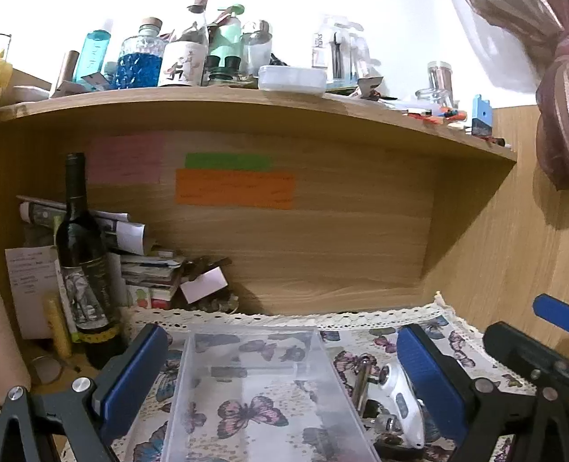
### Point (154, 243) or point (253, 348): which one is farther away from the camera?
Point (154, 243)

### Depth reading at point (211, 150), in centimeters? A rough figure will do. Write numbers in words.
Forty-four centimetres

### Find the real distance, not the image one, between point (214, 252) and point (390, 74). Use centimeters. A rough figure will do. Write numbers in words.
Fifty-one centimetres

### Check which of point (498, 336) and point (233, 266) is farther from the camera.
Point (233, 266)

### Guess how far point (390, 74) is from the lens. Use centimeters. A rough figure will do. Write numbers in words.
Forty-nine centimetres

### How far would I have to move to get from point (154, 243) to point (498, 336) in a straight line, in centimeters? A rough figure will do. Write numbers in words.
Forty-eight centimetres

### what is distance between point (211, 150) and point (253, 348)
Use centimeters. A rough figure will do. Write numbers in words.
Thirty-two centimetres

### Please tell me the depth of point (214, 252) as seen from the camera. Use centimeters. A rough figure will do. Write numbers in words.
Forty-eight centimetres

